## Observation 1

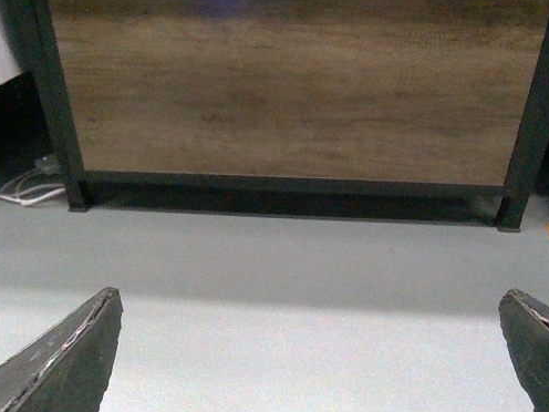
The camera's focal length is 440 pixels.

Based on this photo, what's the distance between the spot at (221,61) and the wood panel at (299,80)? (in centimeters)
15.8
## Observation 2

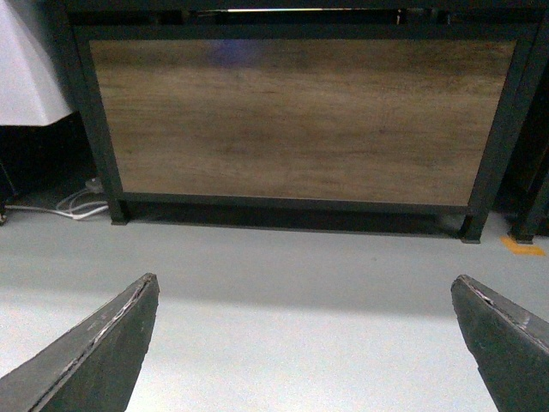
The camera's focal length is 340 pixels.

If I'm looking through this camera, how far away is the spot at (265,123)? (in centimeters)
88.1
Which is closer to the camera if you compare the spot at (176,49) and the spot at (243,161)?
spot at (176,49)
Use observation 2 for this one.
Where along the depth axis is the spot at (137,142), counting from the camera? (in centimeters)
94.8
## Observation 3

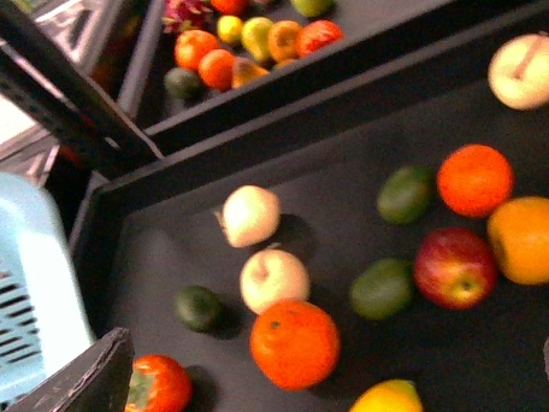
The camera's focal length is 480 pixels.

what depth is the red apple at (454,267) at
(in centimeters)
45.6
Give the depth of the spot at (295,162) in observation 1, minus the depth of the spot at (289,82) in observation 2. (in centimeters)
14.2
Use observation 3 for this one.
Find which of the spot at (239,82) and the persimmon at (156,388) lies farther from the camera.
spot at (239,82)
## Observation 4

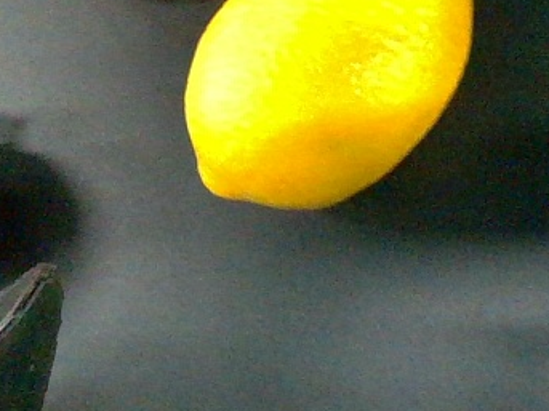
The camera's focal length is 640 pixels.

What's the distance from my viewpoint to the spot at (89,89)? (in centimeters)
23.0
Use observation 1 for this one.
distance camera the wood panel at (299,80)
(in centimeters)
86.7
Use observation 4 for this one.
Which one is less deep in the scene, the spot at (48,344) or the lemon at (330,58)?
spot at (48,344)
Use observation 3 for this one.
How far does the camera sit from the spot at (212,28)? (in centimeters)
124.5
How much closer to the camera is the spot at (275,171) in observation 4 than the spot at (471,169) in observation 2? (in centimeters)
73.9
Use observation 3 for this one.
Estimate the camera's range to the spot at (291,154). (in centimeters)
78.7
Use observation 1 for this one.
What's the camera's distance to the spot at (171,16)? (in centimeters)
82.5
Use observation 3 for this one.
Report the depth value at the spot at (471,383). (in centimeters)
44.3
